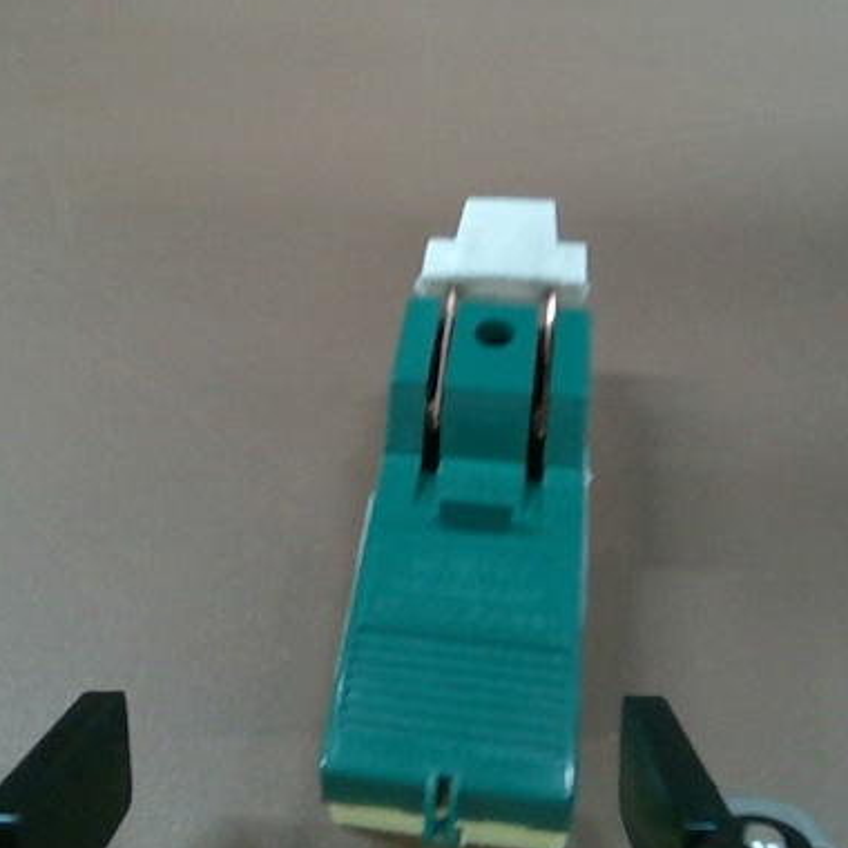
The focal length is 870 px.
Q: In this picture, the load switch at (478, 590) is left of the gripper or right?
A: right
